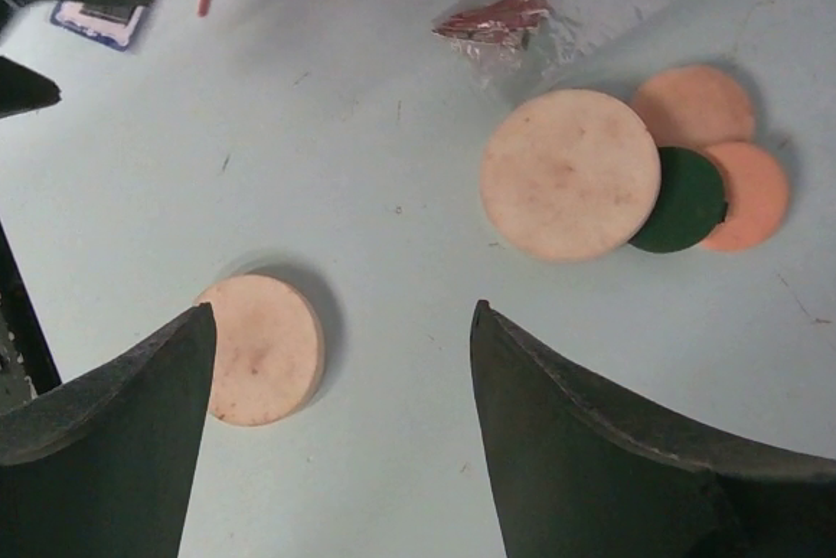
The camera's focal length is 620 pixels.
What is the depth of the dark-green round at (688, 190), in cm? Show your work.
Real span ≈ 4.8 cm
Edge pixels: (670, 251), (700, 154)
Span in the image = √((700 - 670)² + (251 - 154)²) = 102 px
Distance = focal length · real span / span in the image = 620 · 4.8 / 102 = 29.2 cm
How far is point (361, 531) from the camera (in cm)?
34.0
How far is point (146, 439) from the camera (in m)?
0.10
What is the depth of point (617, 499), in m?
0.07
